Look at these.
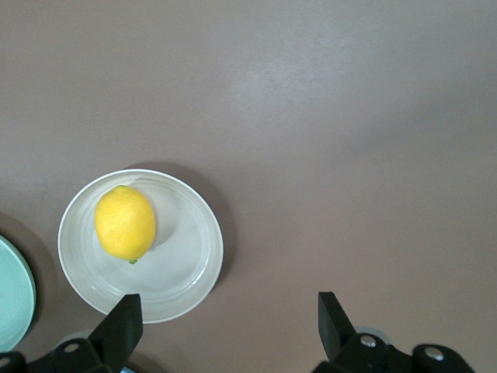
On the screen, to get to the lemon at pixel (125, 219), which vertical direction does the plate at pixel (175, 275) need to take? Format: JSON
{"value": "up"}

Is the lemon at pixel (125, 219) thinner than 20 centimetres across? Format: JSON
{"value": true}

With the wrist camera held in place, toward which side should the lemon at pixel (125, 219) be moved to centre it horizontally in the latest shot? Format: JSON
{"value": "right"}

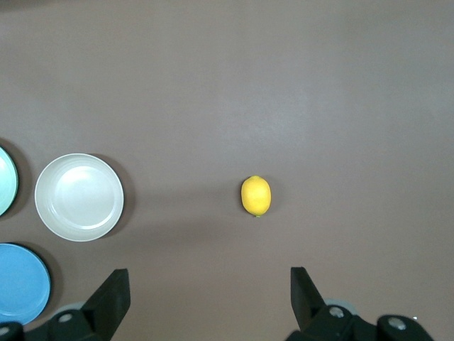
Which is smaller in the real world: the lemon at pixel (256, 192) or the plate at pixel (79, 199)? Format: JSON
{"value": "lemon"}

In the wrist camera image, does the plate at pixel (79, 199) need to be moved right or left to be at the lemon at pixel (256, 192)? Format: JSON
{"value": "right"}

